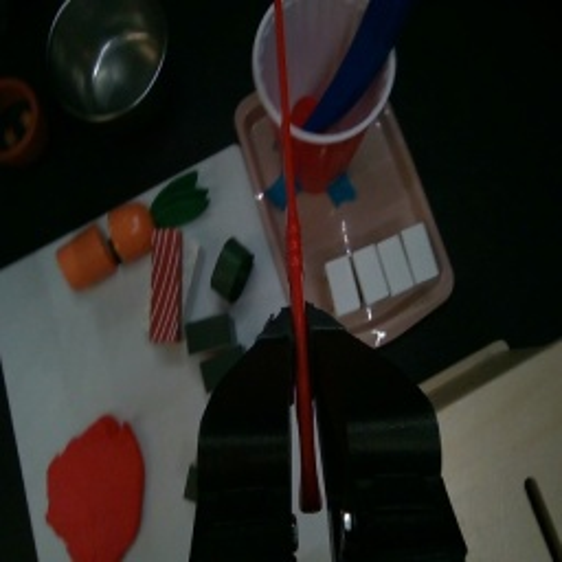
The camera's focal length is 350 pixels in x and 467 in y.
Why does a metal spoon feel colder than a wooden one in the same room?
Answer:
Metal conducts heat away from your hand faster than wood does.
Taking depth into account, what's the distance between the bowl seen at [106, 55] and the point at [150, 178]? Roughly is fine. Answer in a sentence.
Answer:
Measured in 3D, the distance from the bowl seen at [106, 55] to the point at [150, 178] is 11 cm.
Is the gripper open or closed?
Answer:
Closed around a thin red stick
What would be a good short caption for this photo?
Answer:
A robot's view of a play-food tabletop
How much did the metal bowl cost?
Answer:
I can't tell the metal bowl's price from the photo.
